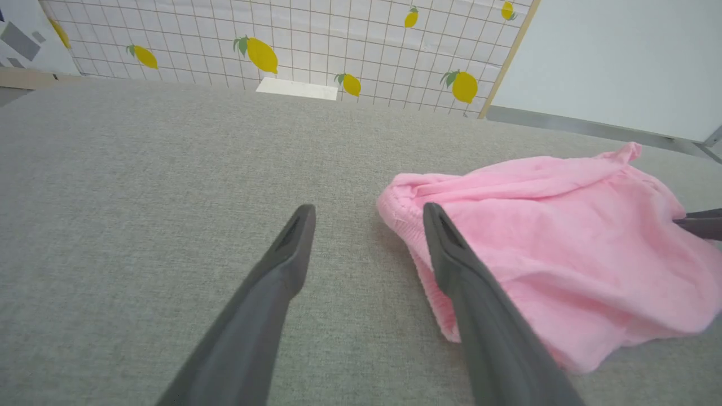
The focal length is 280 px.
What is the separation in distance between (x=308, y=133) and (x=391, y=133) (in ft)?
0.289

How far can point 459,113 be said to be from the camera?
0.872 m

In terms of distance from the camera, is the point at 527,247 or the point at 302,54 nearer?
the point at 527,247

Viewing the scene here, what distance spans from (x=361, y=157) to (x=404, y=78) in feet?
2.081

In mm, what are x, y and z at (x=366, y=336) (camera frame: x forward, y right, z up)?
(151, 5, -80)

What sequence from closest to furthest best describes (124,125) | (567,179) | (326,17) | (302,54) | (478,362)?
(478,362) < (567,179) < (124,125) < (326,17) < (302,54)

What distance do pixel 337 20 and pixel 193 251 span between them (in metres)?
0.712

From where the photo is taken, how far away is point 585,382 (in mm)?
148

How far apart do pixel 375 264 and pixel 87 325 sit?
16.0 cm

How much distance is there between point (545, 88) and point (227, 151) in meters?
1.150

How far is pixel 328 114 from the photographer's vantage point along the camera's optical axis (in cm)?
31.5

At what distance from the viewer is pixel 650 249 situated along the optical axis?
0.606 ft

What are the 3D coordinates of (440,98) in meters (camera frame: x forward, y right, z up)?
(0.840, 0.248, 0.286)

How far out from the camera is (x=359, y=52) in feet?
2.471

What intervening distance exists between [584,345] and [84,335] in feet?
0.831

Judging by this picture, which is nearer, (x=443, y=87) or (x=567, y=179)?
(x=567, y=179)

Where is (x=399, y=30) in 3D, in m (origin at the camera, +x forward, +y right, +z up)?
(0.711, 0.105, 0.420)

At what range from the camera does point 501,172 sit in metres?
0.208

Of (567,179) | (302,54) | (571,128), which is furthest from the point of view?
(571,128)

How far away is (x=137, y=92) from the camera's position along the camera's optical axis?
1.005 feet

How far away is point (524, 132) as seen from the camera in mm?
353

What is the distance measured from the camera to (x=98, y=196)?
0.631 feet

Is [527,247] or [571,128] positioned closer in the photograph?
[527,247]
